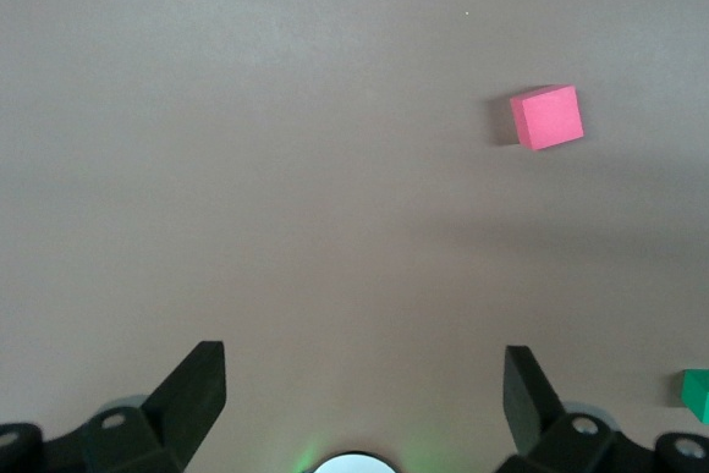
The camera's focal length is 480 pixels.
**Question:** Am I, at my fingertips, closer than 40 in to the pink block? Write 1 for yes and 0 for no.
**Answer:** 1

